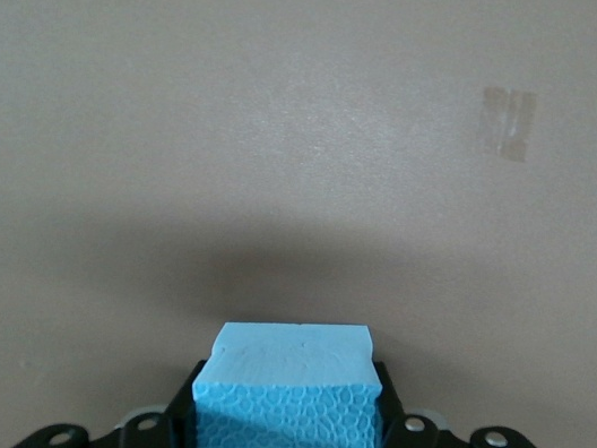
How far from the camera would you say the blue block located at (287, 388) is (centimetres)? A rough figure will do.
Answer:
13 centimetres
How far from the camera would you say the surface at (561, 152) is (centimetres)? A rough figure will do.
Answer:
17 centimetres
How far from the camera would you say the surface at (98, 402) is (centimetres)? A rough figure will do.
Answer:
18 centimetres
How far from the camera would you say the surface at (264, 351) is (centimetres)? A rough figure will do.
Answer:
15 centimetres
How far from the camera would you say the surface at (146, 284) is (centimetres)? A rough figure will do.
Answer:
18 centimetres
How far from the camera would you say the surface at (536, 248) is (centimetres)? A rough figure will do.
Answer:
17 centimetres
